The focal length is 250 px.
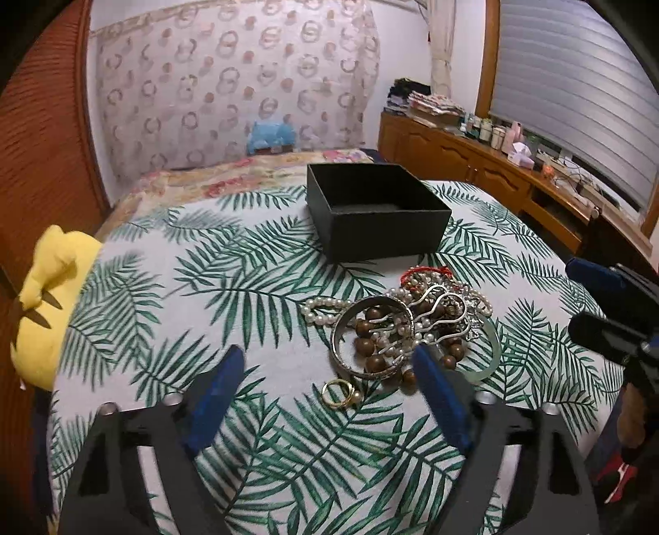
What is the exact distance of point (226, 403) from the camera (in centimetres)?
8.4

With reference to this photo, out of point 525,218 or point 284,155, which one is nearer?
point 525,218

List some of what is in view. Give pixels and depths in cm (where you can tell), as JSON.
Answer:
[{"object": "wooden sideboard", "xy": [494, 169], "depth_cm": 108.9}, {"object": "open black box", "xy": [377, 210]}, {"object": "silver bangle", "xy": [373, 338]}, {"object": "gold ring", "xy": [340, 393]}, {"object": "yellow plush toy", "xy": [45, 305]}]

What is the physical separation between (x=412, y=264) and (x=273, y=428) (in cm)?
20.2

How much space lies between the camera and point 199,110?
56.31 inches

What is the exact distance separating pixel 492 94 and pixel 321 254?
2102mm

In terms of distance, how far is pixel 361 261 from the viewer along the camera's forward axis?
253 millimetres

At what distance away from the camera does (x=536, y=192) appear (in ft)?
2.973

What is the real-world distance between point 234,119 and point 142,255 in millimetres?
1906

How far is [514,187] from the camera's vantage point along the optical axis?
999mm

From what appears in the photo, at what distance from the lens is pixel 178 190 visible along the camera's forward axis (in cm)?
101.7

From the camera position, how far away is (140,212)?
2.645 feet

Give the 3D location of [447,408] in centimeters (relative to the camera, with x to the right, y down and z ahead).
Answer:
(4.1, 4.5, 7.3)

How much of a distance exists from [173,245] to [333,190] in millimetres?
213

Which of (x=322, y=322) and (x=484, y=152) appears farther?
(x=484, y=152)

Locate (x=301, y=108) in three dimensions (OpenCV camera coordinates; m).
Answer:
(-0.224, -1.403, 1.710)

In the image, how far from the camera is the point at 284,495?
0.347ft

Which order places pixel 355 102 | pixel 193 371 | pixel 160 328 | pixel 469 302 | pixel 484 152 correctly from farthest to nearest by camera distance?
pixel 355 102 > pixel 484 152 > pixel 469 302 > pixel 160 328 > pixel 193 371
